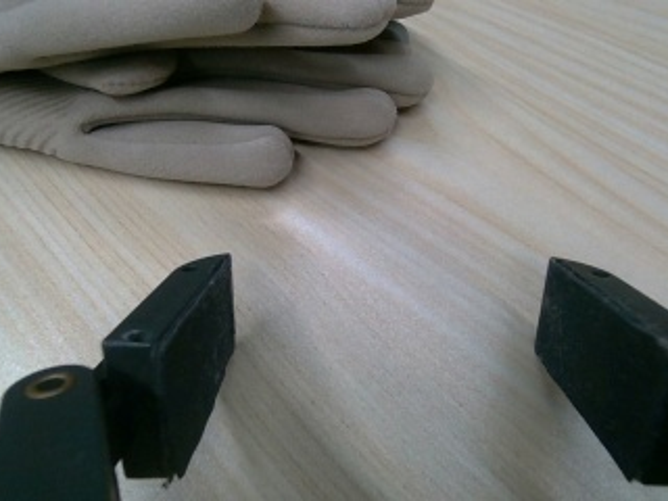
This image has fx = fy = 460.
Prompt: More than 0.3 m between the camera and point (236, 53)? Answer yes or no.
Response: no

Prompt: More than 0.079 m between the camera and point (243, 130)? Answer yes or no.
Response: yes

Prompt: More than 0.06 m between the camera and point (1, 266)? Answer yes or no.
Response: yes

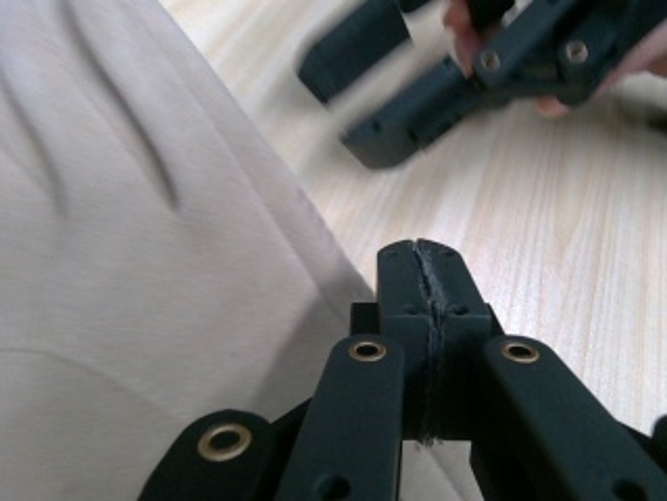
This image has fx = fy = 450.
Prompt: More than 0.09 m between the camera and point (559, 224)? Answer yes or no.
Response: yes

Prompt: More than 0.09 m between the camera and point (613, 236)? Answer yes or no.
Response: yes

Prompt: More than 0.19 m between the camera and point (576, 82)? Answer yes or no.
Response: no

